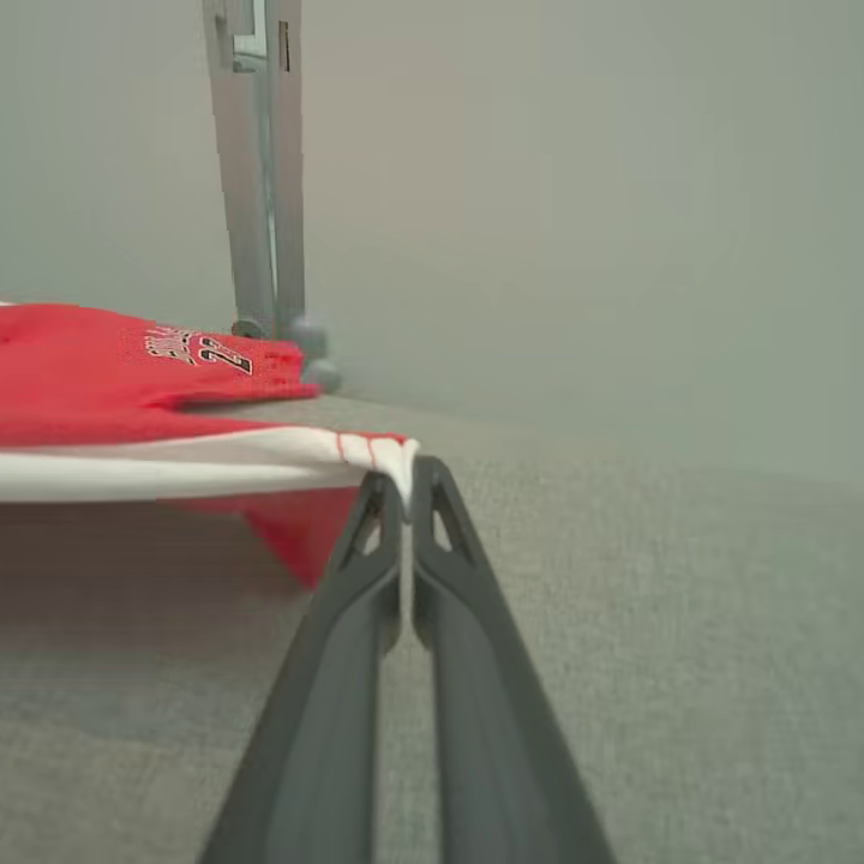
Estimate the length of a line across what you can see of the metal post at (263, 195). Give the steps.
Real span ≈ 7.7 cm
Edges: (223, 200), (303, 192)
Span in pixels = sqrt((303 - 223)^2 + (200 - 192)^2) = 80 px
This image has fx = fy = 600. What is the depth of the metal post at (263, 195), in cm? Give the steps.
Distance from the camera = focal length * real span / span in pixels = 600 * 7.7 / 80 = 57.8 cm
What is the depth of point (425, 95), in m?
0.474
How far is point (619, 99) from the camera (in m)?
0.452
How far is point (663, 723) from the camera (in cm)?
19.3
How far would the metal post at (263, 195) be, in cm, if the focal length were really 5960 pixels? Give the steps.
Distance from the camera = focal length * real span / span in pixels = 5960 * 7.7 / 80 = 573.6 cm
